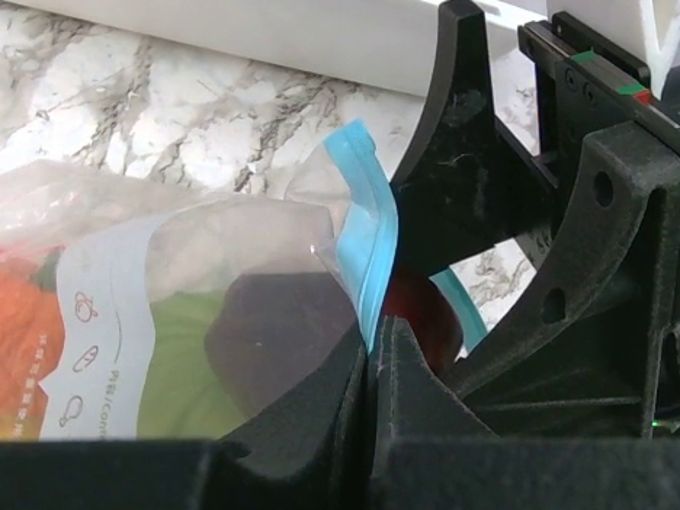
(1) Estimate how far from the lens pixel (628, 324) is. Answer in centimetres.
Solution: 15
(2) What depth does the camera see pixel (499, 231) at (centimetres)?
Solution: 25
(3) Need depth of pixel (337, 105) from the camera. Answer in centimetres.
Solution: 51
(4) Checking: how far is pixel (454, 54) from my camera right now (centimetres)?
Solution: 21
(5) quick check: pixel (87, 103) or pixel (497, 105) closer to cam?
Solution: pixel (87, 103)
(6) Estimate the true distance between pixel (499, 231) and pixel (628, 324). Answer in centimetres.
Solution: 10
